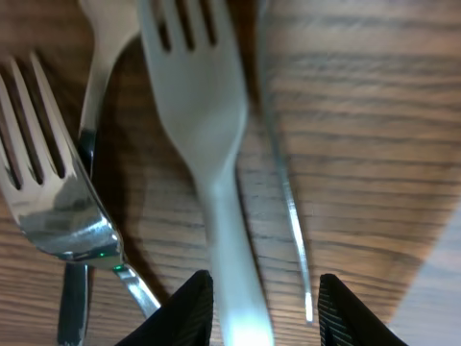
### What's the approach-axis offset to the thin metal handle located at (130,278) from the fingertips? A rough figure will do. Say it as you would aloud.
Two centimetres

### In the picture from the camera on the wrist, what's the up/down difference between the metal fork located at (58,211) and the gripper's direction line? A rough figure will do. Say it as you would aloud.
Up: two centimetres

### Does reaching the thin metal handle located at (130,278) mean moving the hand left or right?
Left

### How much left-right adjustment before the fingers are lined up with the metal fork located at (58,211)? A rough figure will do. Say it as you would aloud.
Left: six centimetres

